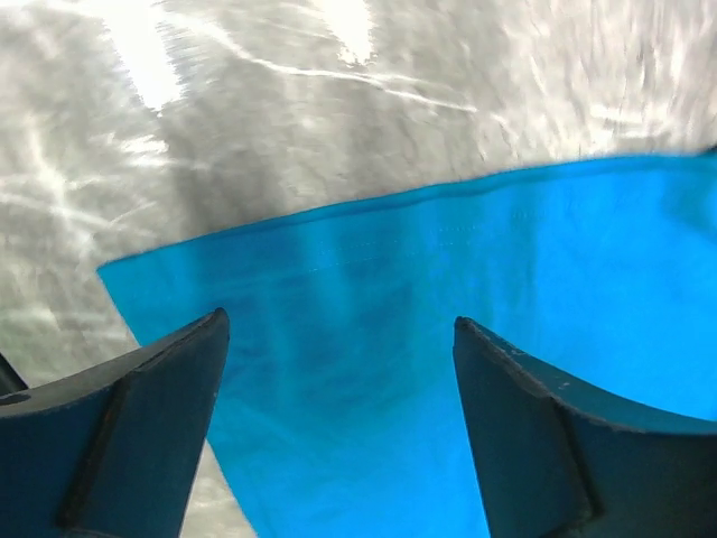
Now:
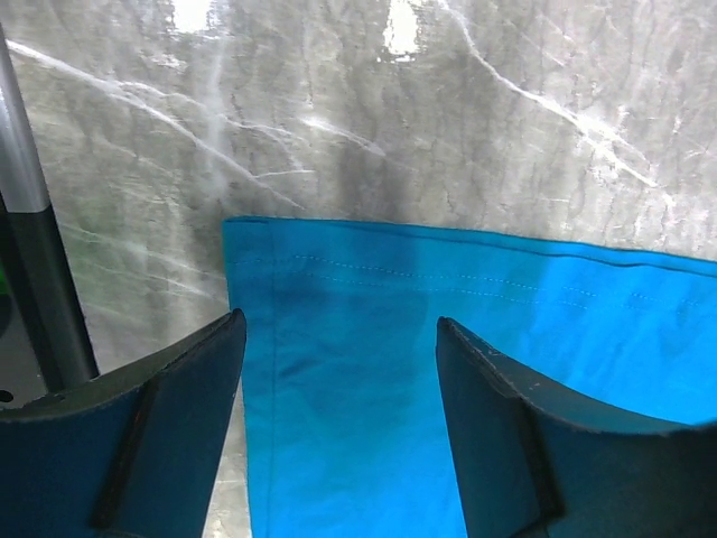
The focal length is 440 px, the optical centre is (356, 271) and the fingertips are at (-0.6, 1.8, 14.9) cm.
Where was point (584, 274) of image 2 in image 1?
[449, 212]
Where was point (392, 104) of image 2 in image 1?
[195, 123]
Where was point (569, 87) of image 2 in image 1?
[345, 54]
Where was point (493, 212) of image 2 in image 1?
[335, 184]
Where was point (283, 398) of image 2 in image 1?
[230, 409]
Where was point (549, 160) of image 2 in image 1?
[362, 121]
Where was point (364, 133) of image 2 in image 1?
[184, 156]
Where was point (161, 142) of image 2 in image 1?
[21, 219]
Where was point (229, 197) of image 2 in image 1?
[98, 247]
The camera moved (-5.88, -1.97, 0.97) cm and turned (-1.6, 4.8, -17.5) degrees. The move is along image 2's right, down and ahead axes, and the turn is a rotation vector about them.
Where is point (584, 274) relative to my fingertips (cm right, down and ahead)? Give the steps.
Same point in image 1: (449, 212)
Lens distortion: small
Without the rotation = (449, 212) rotated by (1.6, -4.8, 17.5) degrees = (427, 225)
Shift in x = 427 - 584 = -157 px
Pixels from centre = 427 - 356 = 71 px
Depth = (focal length * move right - pixels from centre * move ahead) / shift = (440 * (-5.88) - 71 * 0.97) / (-157) = (-2587.2 - 68.87) / (-157) = -2656.07 / (-157) = 16.9 cm
Right of the camera = (x - centre x) * depth / focal length = (584 - 356) * 16.9 / 440 = 8.8 cm
Down from the camera = (y - centre y) * depth / focal length = (274 - 271) * 16.9 / 440 = 0.1 cm
Offset = (right, down, depth) - fingertips = (8.8, 0.1, 16.9) - (-0.6, 1.8, 14.9) = (9.4, -1.7, 2.0) cm
Between the fingers? no
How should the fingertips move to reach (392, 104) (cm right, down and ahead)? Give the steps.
Same point in image 1: (195, 123)
Lens distortion: small
Without the rotation = (195, 123) rotated by (1.6, -4.8, 17.5) degrees = (207, 55)
Shift in x = 207 - 392 = -185 px
Pixels from centre = 207 - 356 = -149 px
Depth = (focal length * move right - pixels from centre * move ahead) / shift = (440 * (-5.88) - (-149) * 0.97) / (-185) = (-2587.2 - (-144.53)) / (-185) = -2442.67 / (-185) = 13.2 cm
Right of the camera = (x - centre x) * depth / focal length = (392 - 356) * 13.2 / 440 = 1.1 cm
Down from the camera = (y - centre y) * depth / focal length = (104 - 271) * 13.2 / 440 = -5.0 cm
Offset = (right, down, depth) - fingertips = (1.1, -5.0, 13.2) - (-0.6, 1.8, 14.9) = (1.7, -6.8, -1.7) cm
Between the fingers? no
